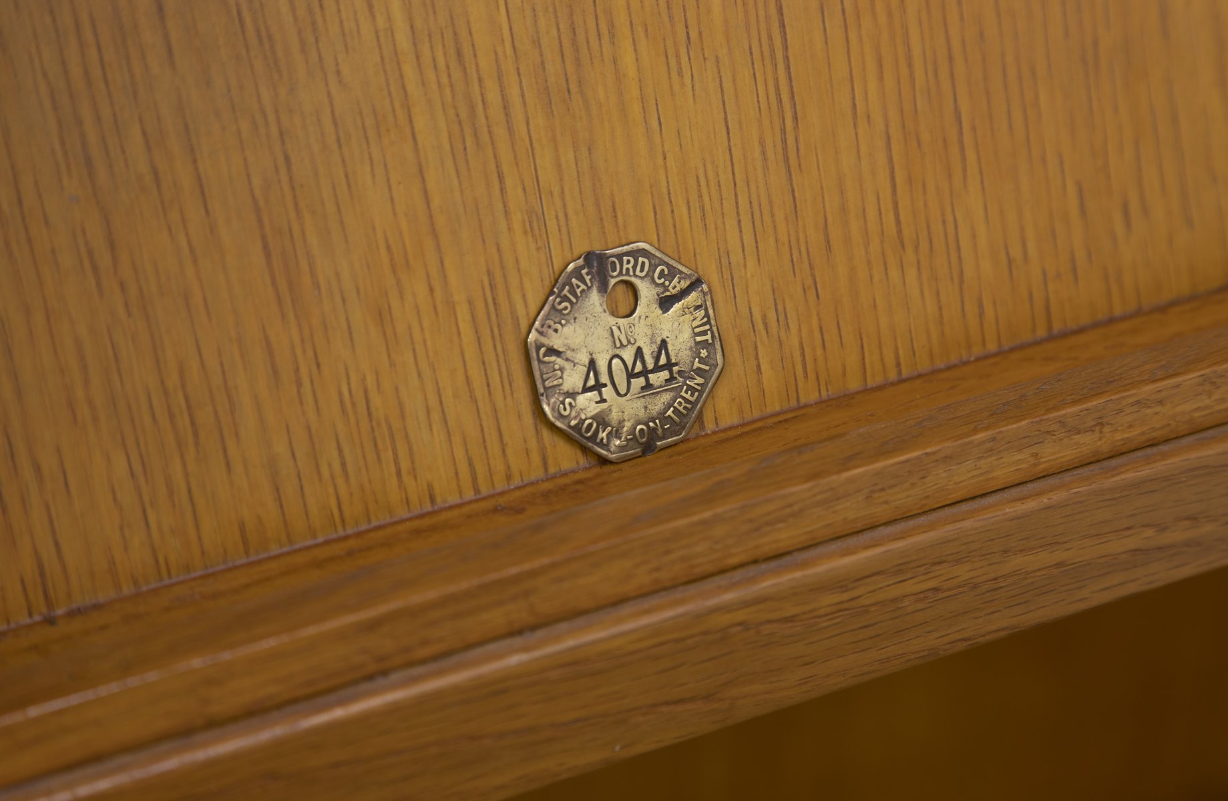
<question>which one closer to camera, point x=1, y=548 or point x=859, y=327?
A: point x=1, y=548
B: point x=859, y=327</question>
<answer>A: point x=1, y=548</answer>
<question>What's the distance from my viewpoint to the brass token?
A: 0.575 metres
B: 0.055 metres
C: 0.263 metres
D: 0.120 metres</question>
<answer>C: 0.263 metres</answer>
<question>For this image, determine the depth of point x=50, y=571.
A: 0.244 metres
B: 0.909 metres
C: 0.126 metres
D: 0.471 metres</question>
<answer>A: 0.244 metres</answer>
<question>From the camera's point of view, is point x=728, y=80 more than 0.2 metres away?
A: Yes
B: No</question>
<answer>A: Yes</answer>
